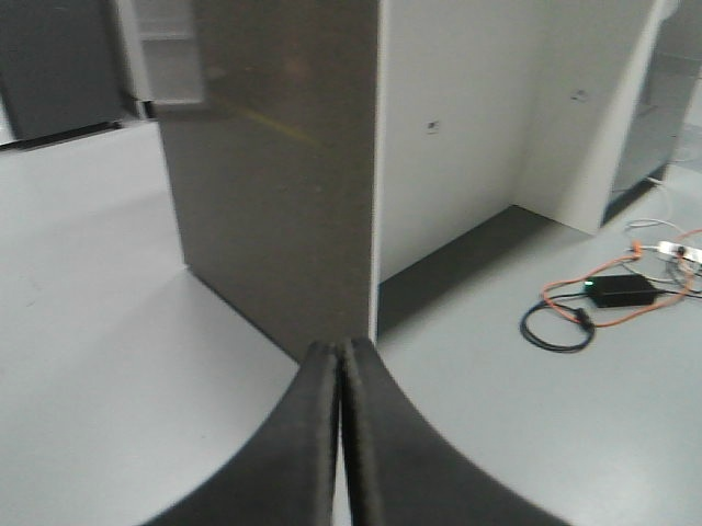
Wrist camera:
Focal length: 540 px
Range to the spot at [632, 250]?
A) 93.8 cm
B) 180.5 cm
B
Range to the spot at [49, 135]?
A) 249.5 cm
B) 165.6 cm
A
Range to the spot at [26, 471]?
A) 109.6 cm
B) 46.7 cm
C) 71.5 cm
A
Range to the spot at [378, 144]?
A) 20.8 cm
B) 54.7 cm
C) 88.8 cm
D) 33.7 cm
C
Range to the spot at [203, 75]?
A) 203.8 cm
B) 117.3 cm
B
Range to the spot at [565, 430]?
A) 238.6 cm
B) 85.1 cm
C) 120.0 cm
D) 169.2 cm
C
